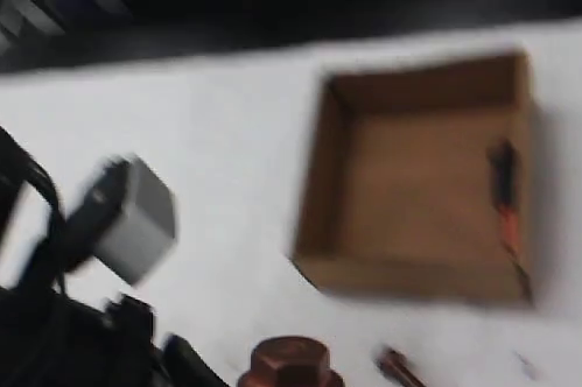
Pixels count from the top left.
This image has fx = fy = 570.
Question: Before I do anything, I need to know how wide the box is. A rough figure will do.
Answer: roughly 155 mm

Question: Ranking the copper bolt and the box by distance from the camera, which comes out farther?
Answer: The box is further away.

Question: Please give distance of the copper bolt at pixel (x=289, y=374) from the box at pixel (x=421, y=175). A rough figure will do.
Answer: roughly 369 mm

